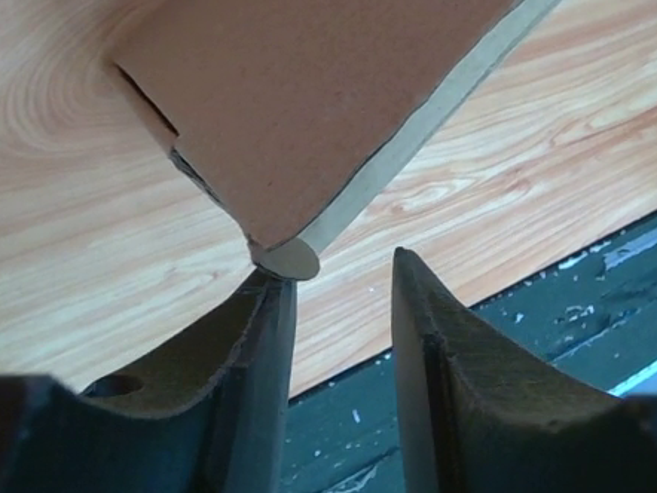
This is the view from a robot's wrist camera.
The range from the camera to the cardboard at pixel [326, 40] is 5.9 inches.
